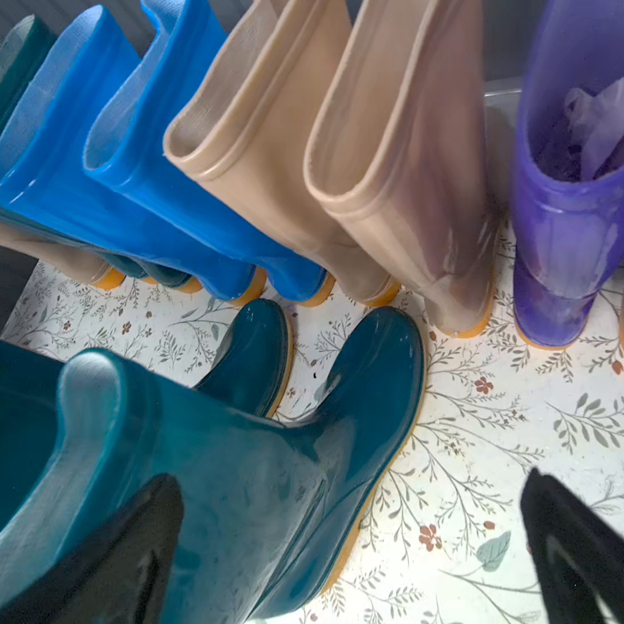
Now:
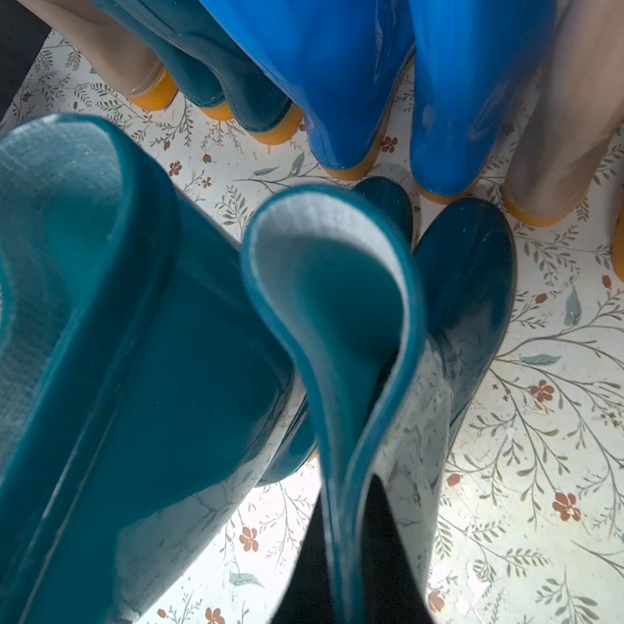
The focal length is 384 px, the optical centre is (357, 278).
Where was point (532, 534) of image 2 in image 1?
[406, 571]
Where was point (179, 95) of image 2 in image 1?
[127, 276]
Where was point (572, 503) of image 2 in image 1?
[434, 533]
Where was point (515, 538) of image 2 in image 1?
[393, 579]
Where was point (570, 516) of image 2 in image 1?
[433, 546]
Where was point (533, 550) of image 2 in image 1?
[408, 587]
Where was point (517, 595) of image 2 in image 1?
out of view
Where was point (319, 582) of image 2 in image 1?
on the gripper
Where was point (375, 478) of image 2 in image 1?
on the gripper
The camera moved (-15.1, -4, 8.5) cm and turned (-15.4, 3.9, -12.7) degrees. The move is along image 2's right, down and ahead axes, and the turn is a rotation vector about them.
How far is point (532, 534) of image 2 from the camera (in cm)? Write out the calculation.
In image 1: (406, 571)
Lens distortion: small, but non-square pixels can throw off triangulation
Estimated depth ≈ 28.1 cm
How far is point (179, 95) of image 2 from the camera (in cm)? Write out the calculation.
In image 1: (127, 276)
Lens distortion: small, but non-square pixels can throw off triangulation
Estimated depth ≈ 44.3 cm
